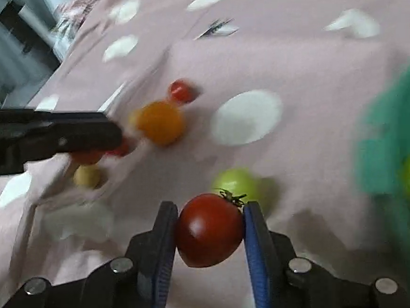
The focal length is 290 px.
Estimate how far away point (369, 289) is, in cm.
6.5
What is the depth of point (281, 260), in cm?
8.1
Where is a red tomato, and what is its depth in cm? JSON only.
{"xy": [208, 231], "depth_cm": 10.8}
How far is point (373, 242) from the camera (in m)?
0.139
